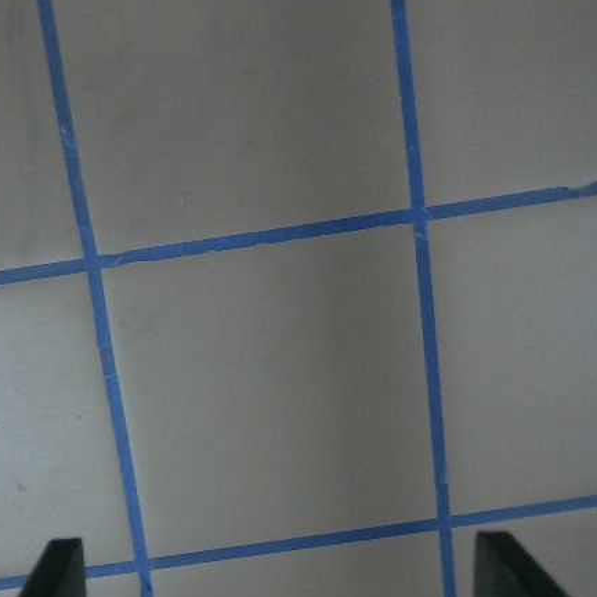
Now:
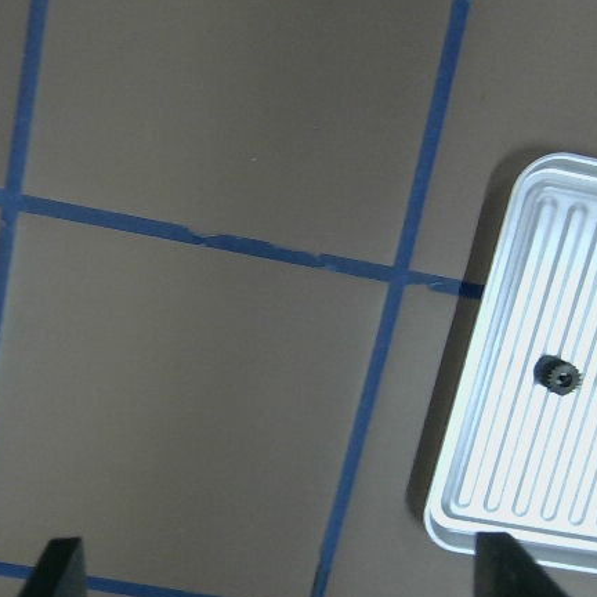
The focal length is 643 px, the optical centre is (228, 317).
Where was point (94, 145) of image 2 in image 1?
[473, 148]
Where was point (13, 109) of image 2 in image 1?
[403, 143]
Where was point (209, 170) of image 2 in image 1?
[569, 134]
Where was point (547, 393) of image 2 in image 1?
out of view
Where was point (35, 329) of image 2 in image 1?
[462, 311]
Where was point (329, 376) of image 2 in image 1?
out of view
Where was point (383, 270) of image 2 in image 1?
out of view
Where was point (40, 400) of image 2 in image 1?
[480, 367]
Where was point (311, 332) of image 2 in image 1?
out of view
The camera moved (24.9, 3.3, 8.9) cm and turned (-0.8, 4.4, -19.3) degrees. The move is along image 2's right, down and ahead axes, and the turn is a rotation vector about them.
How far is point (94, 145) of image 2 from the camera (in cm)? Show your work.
Match in image 1: (473, 148)
Lens distortion: small
Corrected for the turn = (473, 148) rotated by (0.8, -4.4, 19.3) degrees = (461, 224)
Disparity in x = 461 − 94 = 367 px
Pixels from centre = 461 − 228 = 233 px
Depth = (focal length × move right − pixels from centre × move ahead) ÷ disparity = (643 × 24.9 − 233 × 8.9) ÷ 367 = (16010.7 − 2073.7) ÷ 367 = 13937 ÷ 367 = 38.0 cm
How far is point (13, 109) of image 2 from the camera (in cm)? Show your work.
Match in image 1: (403, 143)
Lens distortion: small
Corrected for the turn = (403, 143) rotated by (0.8, -4.4, 19.3) degrees = (400, 196)
Disparity in x = 400 − 13 = 387 px
Pixels from centre = 400 − 228 = 172 px
Depth = (focal length × move right − pixels from centre × move ahead) ÷ disparity = (643 × 24.9 − 172 × 8.9) ÷ 387 = (16010.7 − 1530.8) ÷ 387 = 14479.9 ÷ 387 = 37.4 cm
